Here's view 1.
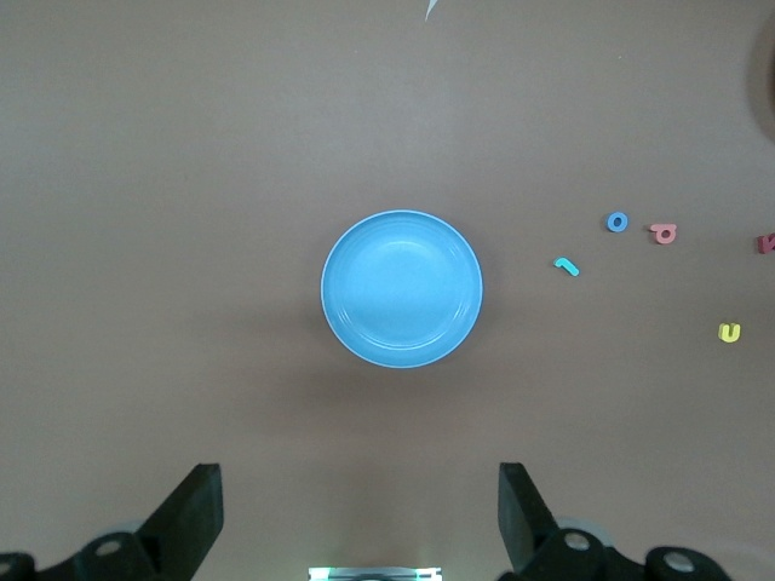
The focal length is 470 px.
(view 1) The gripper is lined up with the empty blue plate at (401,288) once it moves 2 centimeters right and 3 centimeters up.
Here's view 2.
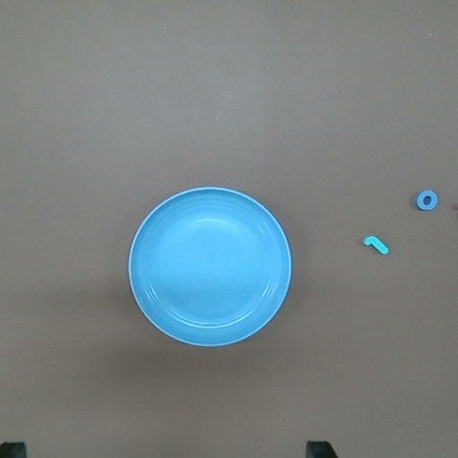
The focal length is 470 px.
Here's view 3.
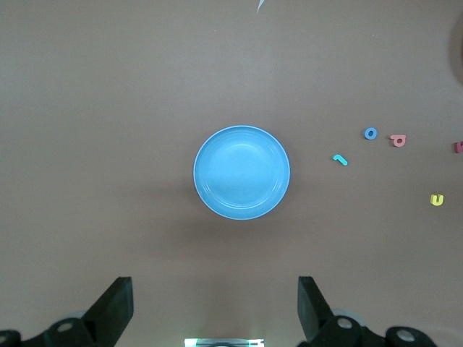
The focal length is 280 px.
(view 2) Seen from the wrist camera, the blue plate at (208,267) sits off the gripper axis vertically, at 3 centimeters up.
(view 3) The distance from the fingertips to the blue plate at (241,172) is 43 centimeters.
